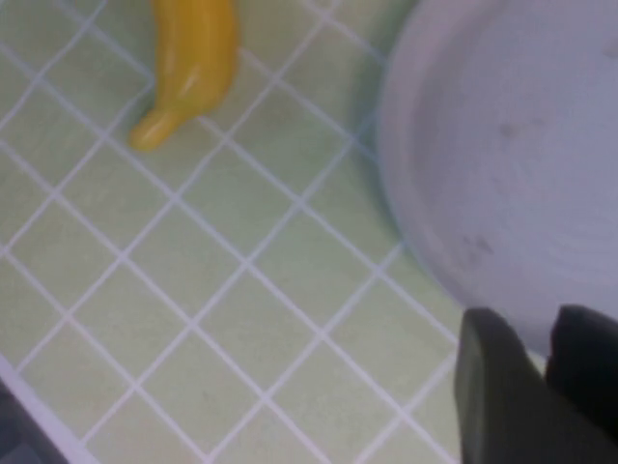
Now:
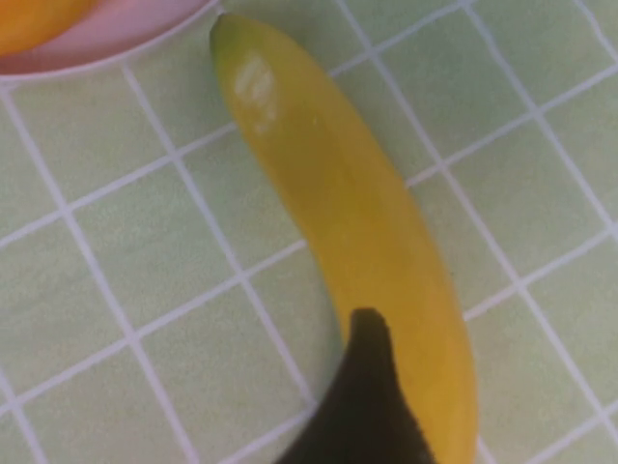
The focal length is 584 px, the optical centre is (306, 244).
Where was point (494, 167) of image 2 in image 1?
out of view
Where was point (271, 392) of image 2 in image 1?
out of view
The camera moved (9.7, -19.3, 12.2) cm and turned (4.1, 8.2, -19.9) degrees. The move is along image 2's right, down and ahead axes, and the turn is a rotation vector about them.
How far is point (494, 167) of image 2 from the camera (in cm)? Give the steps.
In image 1: out of view, so can't triangulate
Depth ≈ 22.0 cm
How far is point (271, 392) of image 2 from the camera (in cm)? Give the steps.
In image 1: out of view, so can't triangulate
Depth ≈ 19.2 cm
